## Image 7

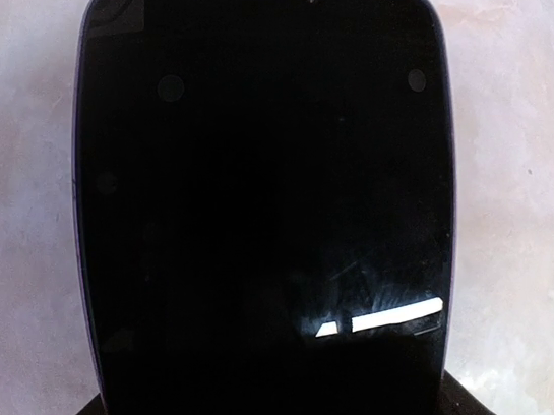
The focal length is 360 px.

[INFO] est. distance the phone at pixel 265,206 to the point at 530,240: 10.4 centimeters
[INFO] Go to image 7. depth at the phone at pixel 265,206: 6.3 centimeters
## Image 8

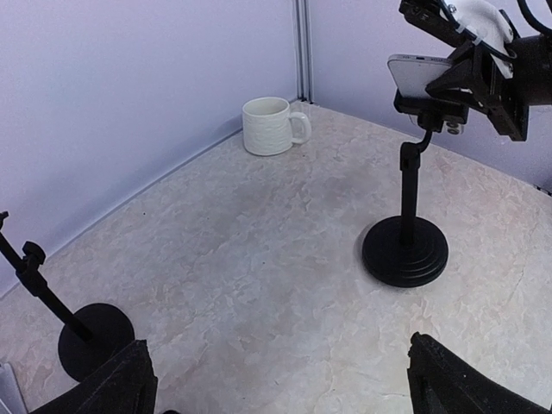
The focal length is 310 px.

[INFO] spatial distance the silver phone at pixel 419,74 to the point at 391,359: 28.7 centimeters
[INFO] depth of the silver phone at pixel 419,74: 24.5 centimeters
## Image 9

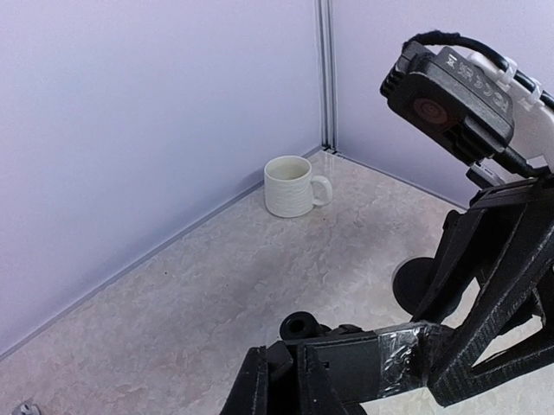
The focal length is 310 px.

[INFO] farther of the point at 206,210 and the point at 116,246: The point at 206,210
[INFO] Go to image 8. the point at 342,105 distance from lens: 77.6 centimeters
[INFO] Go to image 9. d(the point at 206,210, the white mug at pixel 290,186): 20.5 centimeters
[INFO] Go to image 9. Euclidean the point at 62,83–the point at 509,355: 53.1 centimeters
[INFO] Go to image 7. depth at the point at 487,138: 10.9 centimeters
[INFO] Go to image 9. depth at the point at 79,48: 33.7 centimeters
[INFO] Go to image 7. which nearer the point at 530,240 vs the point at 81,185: The point at 81,185
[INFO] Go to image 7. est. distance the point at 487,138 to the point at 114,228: 11.7 centimeters
